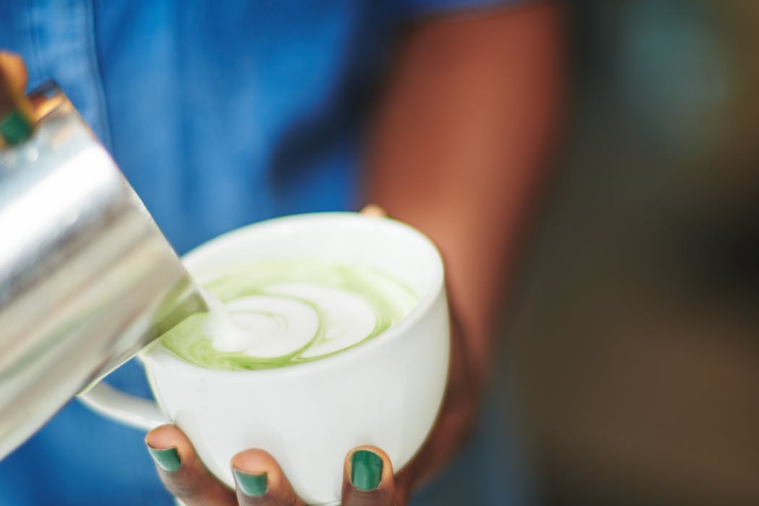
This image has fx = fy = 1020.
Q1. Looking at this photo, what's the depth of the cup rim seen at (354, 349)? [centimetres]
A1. Approximately 29.7 cm

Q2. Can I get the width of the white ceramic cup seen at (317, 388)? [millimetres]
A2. Approximately 103 mm

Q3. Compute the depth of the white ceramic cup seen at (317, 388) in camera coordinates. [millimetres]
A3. Approximately 295 mm

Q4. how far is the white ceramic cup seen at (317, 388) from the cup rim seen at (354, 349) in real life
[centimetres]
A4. Approximately 1.5 cm

